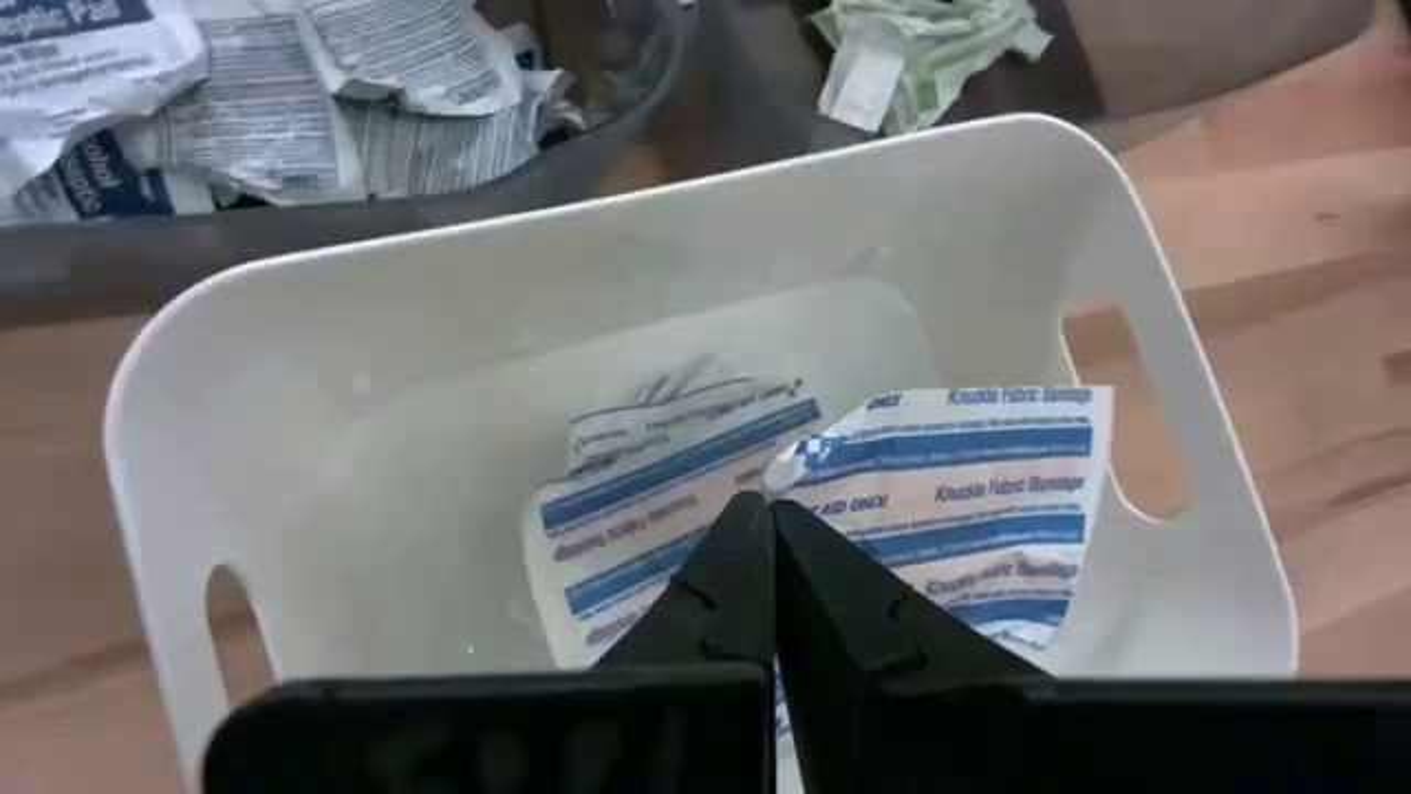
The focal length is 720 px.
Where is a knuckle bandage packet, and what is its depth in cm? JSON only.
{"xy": [953, 475], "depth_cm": 13.7}
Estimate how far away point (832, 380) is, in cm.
21.5
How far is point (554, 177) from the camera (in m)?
0.189
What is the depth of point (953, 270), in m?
0.200
